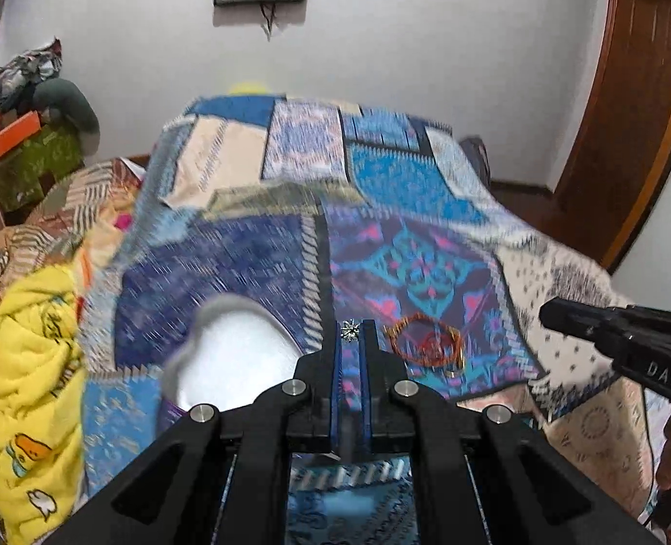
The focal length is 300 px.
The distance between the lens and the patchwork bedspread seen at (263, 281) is 0.268 m.
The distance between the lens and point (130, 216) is 0.462 m.
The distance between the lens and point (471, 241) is 0.356 m.
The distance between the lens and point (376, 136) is 0.658 m.
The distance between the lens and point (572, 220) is 1.581 m.
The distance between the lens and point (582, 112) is 1.286 m.
